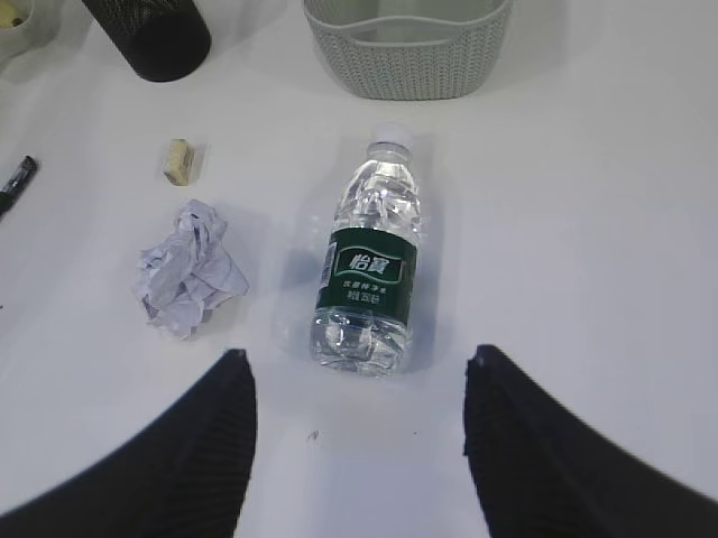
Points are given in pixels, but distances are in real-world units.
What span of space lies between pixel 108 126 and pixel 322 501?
371 millimetres

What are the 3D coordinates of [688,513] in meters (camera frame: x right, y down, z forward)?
(0.037, 0.030, 0.062)

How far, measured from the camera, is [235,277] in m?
0.399

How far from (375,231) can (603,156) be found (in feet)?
0.613

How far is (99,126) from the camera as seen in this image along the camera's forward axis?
501 millimetres

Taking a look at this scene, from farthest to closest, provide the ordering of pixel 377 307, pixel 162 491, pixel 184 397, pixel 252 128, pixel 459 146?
pixel 252 128 > pixel 459 146 > pixel 377 307 > pixel 184 397 > pixel 162 491

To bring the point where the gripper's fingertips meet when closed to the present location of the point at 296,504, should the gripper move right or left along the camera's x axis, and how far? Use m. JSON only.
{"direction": "left", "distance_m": 0.039}

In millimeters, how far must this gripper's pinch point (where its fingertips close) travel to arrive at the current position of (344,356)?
209

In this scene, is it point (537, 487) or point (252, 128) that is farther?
point (252, 128)

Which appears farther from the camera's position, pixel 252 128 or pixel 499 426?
pixel 252 128

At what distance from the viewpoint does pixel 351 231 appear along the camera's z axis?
13.84 inches

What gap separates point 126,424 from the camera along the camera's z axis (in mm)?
385

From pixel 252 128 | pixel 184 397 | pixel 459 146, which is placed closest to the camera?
pixel 184 397

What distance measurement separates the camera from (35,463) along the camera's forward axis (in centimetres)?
38.4

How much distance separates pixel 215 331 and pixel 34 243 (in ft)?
0.613

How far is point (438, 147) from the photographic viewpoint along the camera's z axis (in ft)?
1.423

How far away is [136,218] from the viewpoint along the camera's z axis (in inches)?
17.86

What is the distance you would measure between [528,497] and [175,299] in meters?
0.323

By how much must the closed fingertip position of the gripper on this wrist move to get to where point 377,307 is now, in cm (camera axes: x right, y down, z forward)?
(1.1, 1.0, 20.9)

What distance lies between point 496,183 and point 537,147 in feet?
0.142

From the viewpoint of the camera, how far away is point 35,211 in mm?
474

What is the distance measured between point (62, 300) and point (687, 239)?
1.504 feet

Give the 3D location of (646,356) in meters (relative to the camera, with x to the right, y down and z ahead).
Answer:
(0.178, 0.068, 0.346)

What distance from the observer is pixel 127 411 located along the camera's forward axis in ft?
1.273

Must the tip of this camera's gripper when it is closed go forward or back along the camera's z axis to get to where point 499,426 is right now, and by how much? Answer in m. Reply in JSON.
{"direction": "back", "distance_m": 0.026}

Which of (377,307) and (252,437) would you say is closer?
(252,437)

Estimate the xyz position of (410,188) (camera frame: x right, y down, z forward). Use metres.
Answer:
(0.033, -0.041, 0.379)
